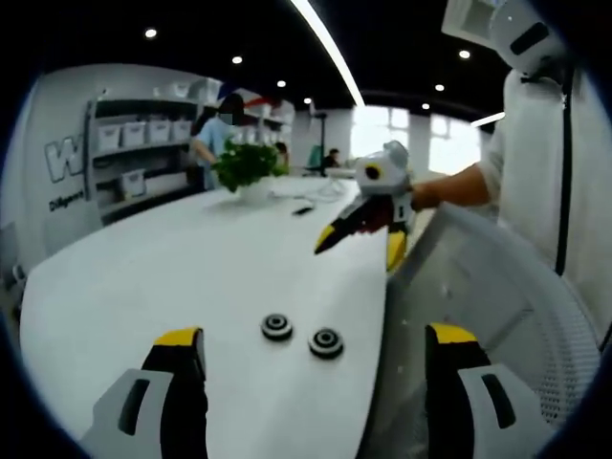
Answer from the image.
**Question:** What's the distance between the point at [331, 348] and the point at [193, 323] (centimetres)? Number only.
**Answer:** 21

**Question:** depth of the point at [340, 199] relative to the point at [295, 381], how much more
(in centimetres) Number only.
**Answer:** 87

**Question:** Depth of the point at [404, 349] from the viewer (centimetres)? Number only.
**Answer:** 23

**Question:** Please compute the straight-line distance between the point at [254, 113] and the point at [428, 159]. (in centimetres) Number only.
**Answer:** 412

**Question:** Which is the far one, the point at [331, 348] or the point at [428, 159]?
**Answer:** point at [428, 159]

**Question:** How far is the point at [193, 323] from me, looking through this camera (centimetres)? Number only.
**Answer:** 25

